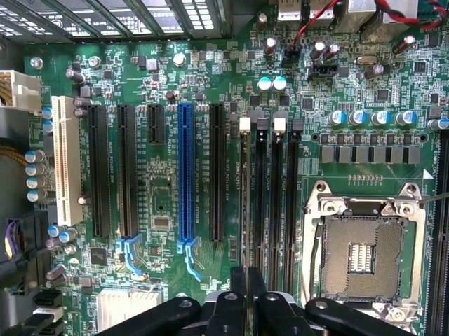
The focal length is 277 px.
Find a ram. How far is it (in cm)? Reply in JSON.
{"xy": [245, 203], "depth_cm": 18.5}
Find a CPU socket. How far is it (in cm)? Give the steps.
Location: (361, 245)
Opposite edges: (302, 252), (422, 257)
Span in the image = sqrt((422 - 302)^2 + (257 - 252)^2) = 120 px
Real span ≈ 7.8 cm
Depth = focal length * real span / span in the image = 277 * 7.8 / 120 = 18.0 cm
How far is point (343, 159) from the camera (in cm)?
17.3
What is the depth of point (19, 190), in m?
0.193
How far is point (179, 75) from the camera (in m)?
0.183
